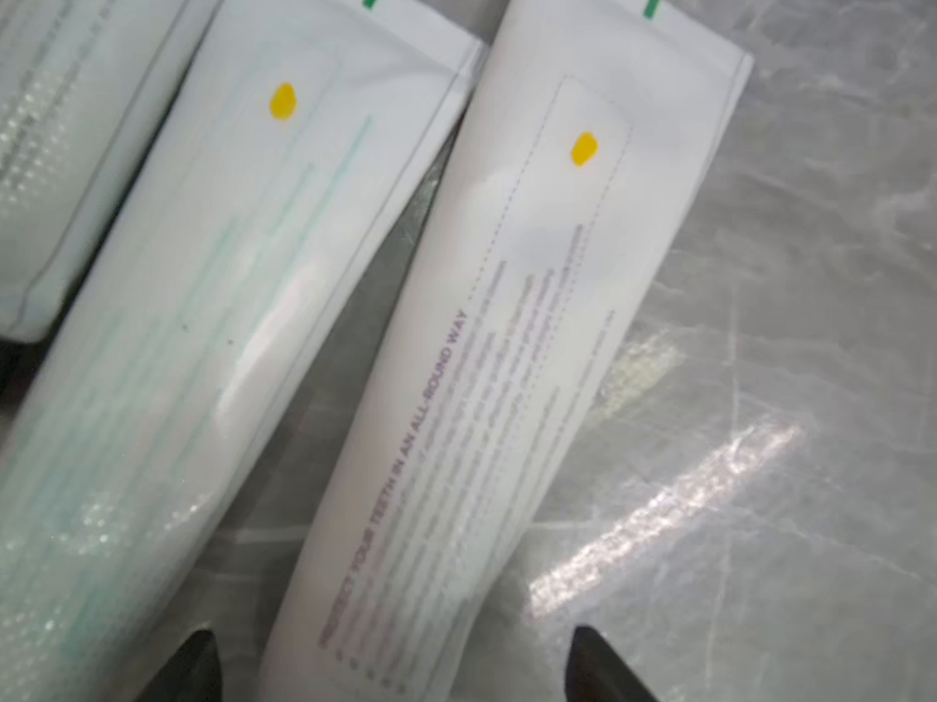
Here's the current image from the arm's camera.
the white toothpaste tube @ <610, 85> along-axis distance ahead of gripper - 51 mm
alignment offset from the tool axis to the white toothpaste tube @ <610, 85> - Right by 39 mm, up by 82 mm
